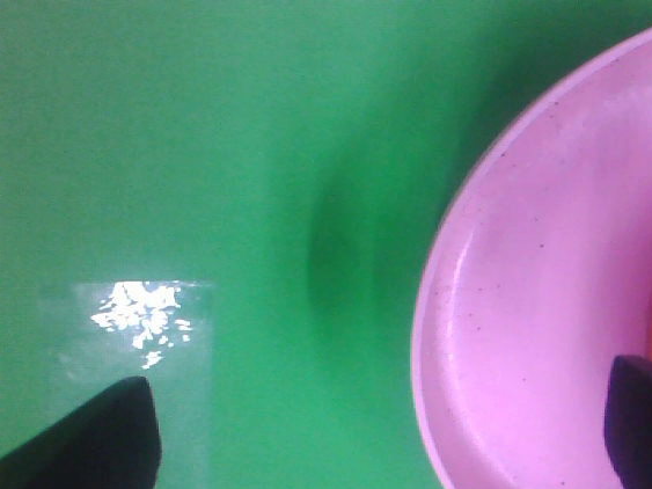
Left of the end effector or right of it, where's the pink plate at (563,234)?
right
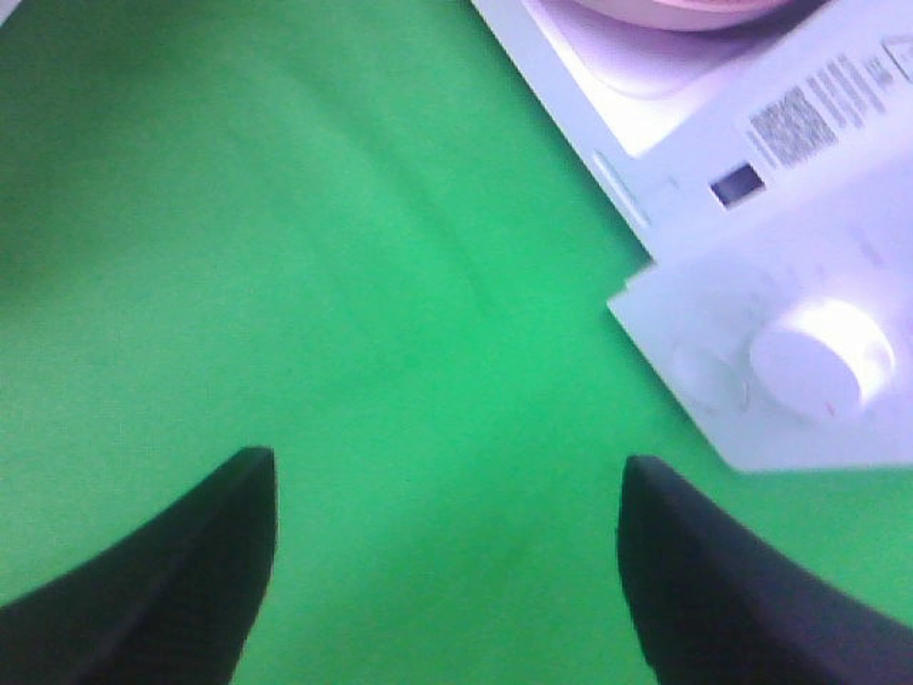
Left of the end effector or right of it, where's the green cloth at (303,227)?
left
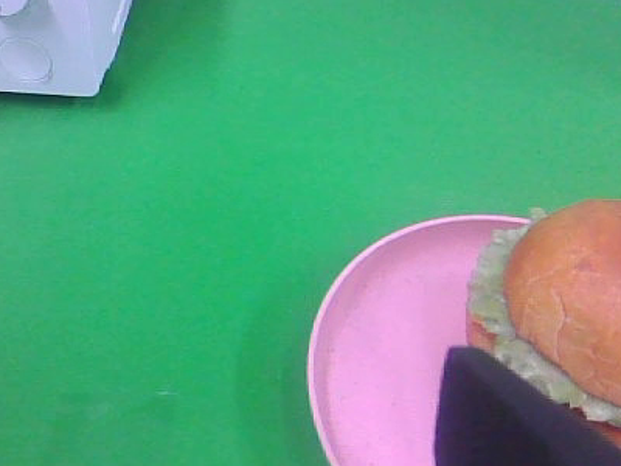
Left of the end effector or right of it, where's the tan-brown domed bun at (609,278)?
right
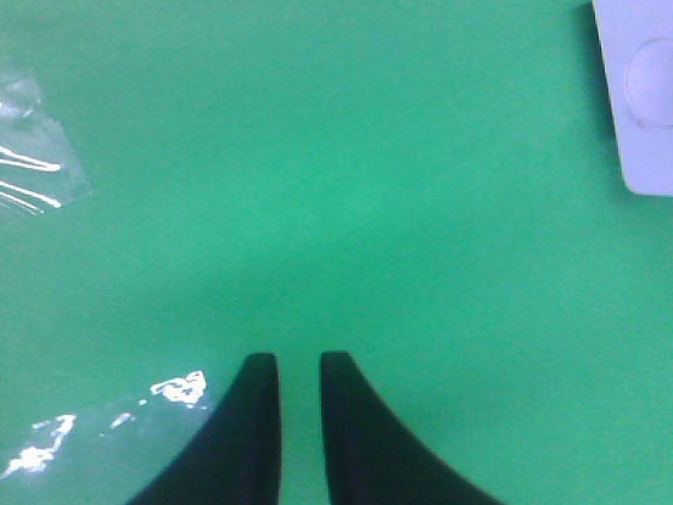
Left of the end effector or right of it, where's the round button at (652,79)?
right
